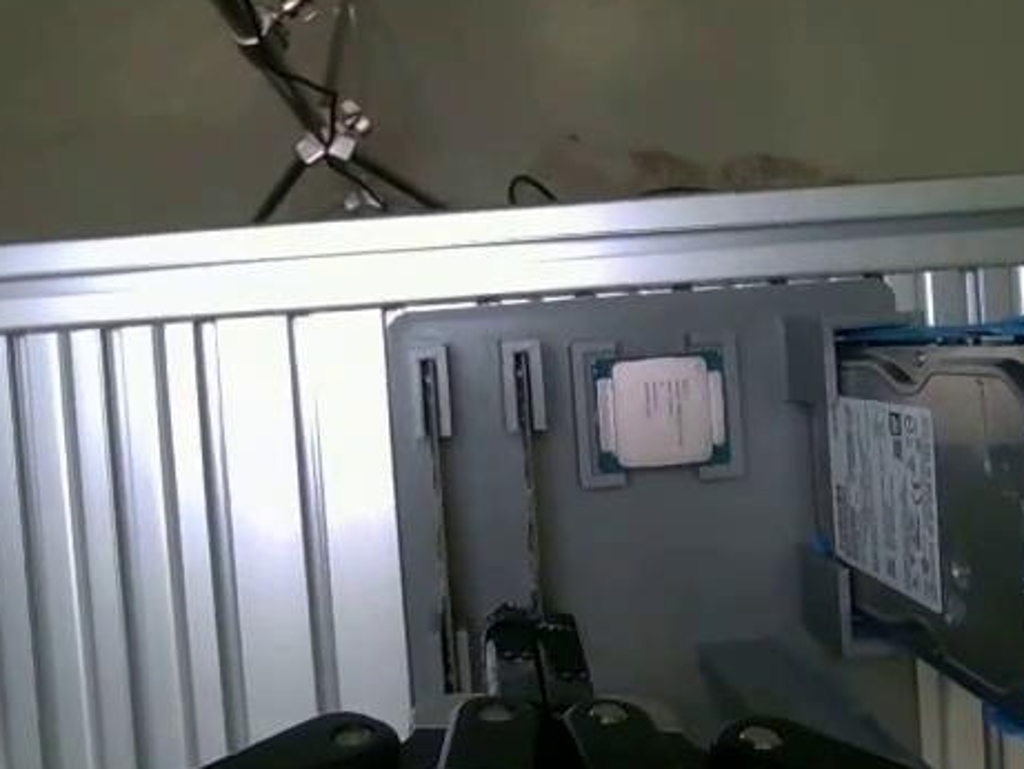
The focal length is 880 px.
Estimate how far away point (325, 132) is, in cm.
80.9
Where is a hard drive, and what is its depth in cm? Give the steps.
Location: (1011, 592)
Edges: (985, 344), (997, 704)
Apparent size = √((997 - 985)² + (704 - 344)²) = 360 px
Actual size ≈ 9.7 cm
Depth = focal length × actual size / apparent size = 880 × 9.7 / 360 = 23.7 cm
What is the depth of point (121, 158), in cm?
124.0
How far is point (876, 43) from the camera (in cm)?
121.4
